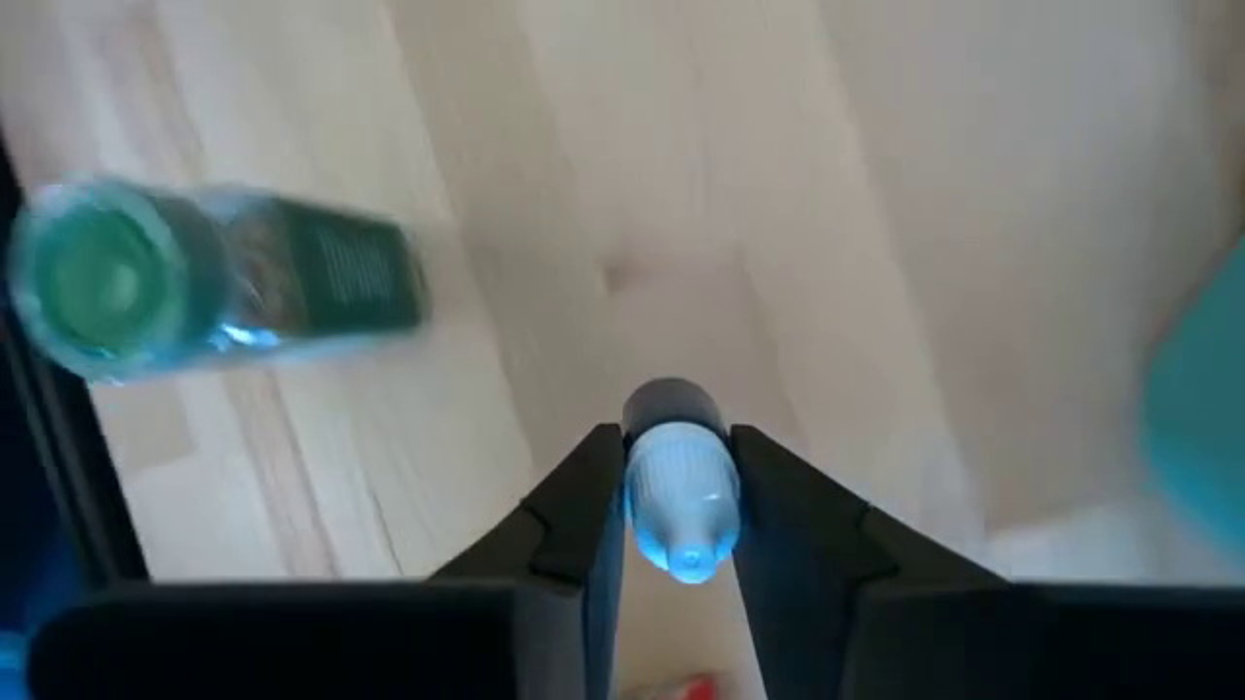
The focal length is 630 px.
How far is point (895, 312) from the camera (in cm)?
20.6
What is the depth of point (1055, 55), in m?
0.191
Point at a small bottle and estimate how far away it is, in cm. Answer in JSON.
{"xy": [170, 280], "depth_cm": 13.3}
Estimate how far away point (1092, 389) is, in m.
0.196
